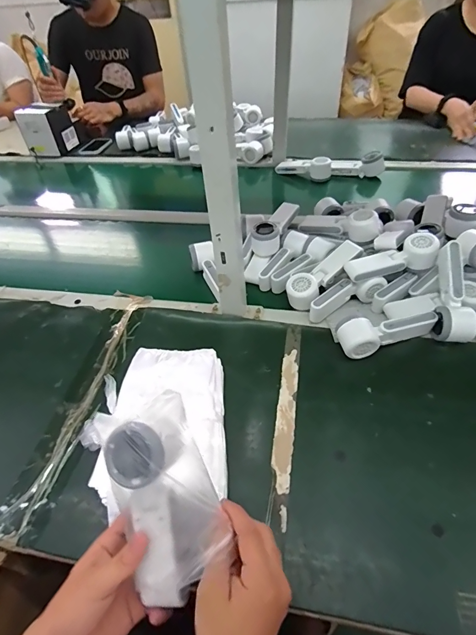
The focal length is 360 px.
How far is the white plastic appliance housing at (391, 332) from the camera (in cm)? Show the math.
Edges: (341, 347), (434, 312)
Real span: about 16.5 cm
Apparent span = sqrt((434 - 341)^2 + (347 - 312)^2) = 99 px
Depth = focal length * real span / apparent span = 360 * 16.5 / 99 = 60.0 cm
